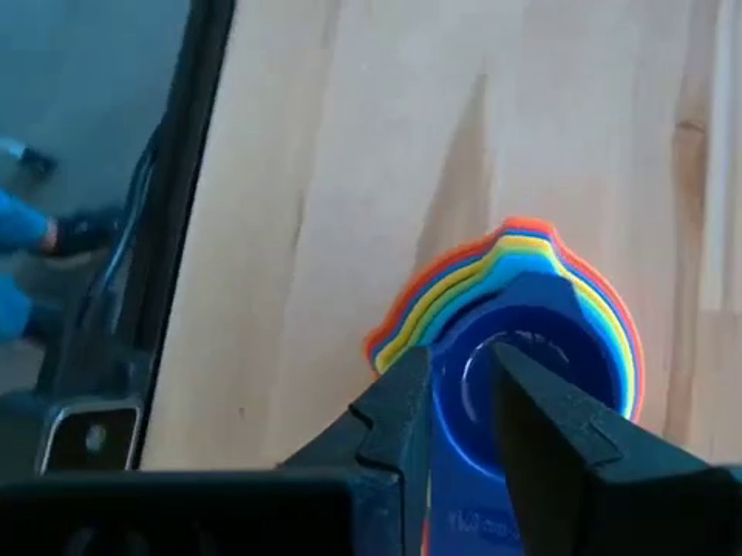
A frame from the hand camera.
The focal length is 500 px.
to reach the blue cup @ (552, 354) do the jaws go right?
Yes.
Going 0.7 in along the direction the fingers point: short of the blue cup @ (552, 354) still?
Yes.
